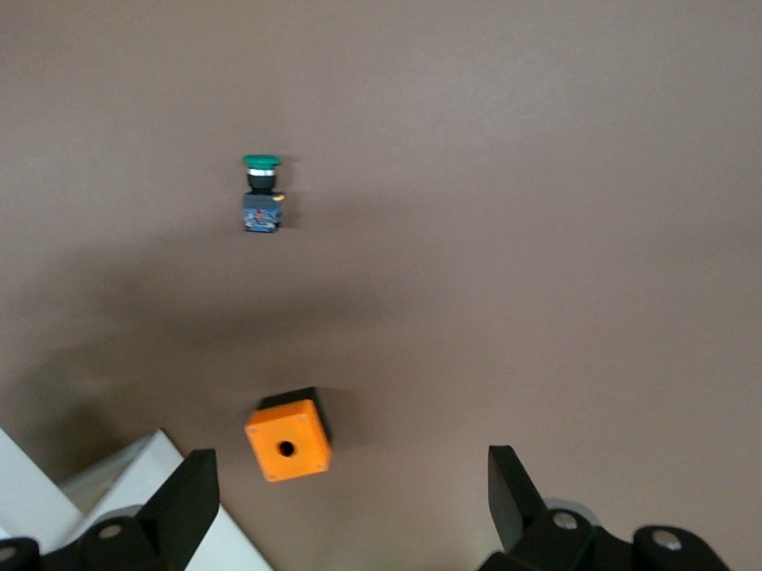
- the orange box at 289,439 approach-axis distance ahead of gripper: 0.34 m
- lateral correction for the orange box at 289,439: left
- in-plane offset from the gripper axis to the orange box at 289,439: 0.09 m left and 0.15 m down
